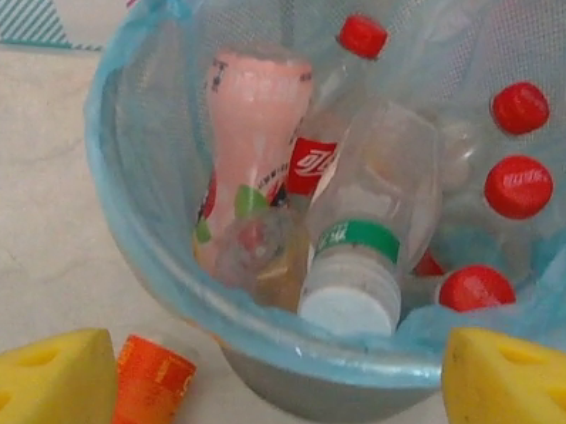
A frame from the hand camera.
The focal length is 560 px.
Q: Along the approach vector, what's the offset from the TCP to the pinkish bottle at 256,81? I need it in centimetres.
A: 23.4
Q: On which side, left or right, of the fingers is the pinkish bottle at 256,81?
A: left
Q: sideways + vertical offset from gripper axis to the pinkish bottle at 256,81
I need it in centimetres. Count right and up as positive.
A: (-1.1, -3.5)
